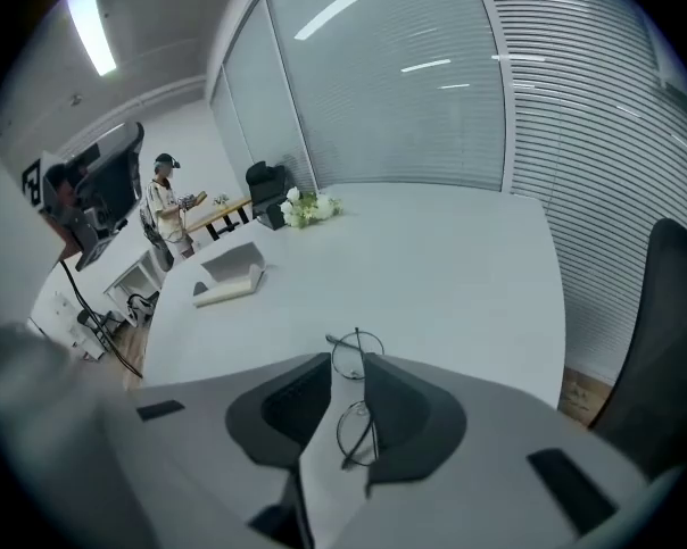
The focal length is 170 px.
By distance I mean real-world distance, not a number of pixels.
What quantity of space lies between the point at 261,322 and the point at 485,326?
11.74 inches

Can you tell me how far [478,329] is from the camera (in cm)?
15.6

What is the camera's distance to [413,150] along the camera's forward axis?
59.7cm

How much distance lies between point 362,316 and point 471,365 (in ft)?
0.439

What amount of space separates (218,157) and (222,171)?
0.788ft

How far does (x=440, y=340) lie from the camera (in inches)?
6.39

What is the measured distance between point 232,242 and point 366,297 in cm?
59.9

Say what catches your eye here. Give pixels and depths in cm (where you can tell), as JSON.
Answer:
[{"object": "glasses", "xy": [357, 429]}, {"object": "case", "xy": [228, 276], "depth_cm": 38.3}]

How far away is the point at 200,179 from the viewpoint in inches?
82.91

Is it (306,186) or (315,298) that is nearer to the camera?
(315,298)

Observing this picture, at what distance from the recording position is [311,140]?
3.060 feet

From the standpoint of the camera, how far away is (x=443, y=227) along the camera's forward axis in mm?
332

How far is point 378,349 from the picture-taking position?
0.175 meters

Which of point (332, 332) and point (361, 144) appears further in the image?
point (361, 144)

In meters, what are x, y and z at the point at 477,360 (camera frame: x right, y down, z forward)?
(0.131, 0.086, 0.133)

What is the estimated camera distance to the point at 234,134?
1.583 meters

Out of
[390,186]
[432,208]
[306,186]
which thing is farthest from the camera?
[306,186]

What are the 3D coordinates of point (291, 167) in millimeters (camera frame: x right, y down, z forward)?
(-432, -887, 1256)
